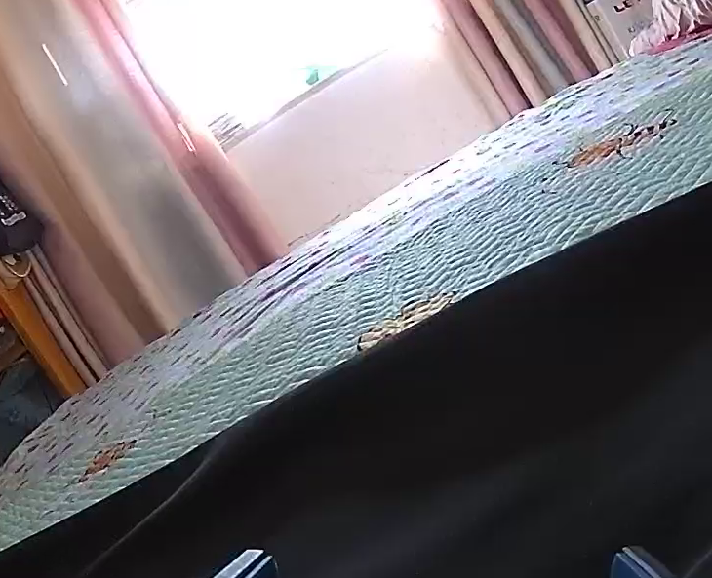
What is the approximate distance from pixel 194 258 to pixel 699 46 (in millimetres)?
1703

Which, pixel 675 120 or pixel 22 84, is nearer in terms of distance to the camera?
pixel 675 120

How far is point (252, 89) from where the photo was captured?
2426 mm

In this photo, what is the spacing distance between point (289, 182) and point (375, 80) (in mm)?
439

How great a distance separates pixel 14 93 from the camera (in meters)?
2.25

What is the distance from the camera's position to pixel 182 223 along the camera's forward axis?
2323mm

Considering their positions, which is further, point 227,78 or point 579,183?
point 227,78

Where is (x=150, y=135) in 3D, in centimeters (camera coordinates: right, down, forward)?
(-67.9, -51.3, 229.8)

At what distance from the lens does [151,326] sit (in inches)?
90.48

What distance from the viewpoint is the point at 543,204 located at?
53.2 centimetres

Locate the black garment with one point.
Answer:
(692, 381)

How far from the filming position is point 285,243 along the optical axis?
7.841 ft

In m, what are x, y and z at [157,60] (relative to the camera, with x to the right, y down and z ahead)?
(-0.681, -0.782, 2.326)

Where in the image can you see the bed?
(692, 118)

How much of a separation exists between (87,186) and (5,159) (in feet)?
1.12

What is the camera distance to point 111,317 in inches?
91.43

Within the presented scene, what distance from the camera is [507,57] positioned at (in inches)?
88.93

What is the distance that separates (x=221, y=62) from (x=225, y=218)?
1.848 feet
